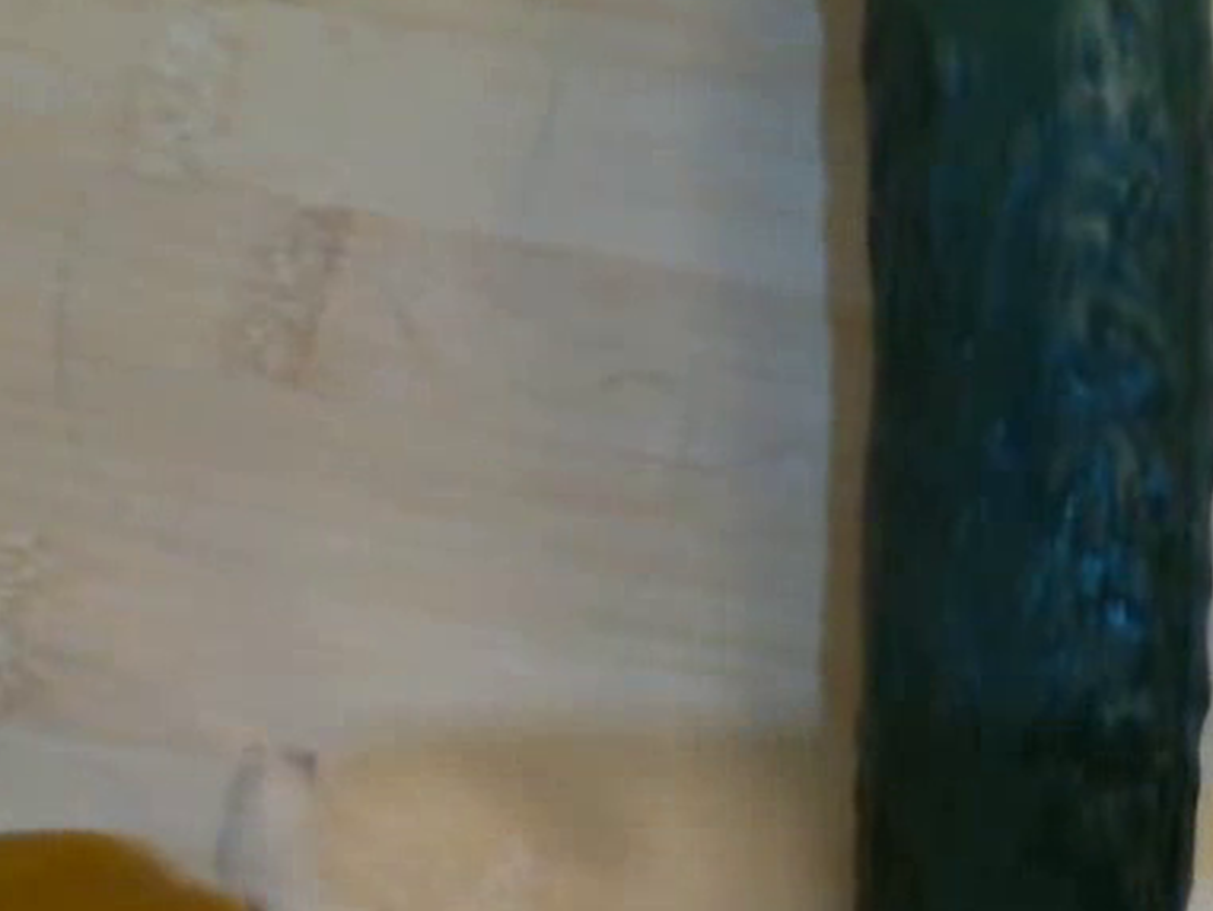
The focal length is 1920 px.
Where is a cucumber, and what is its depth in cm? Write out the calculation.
Pixel: (1039, 39)
Edges: (862, 613), (1203, 617)
Size in the image = √((1203 - 862)² + (617 - 613)²) = 341 px
Physical size ≈ 3.5 cm
Depth = focal length · physical size / size in the image = 1920 · 3.5 / 341 = 19.7 cm
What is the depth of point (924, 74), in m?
0.202
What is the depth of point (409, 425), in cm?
24.1
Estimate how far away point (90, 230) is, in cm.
24.7
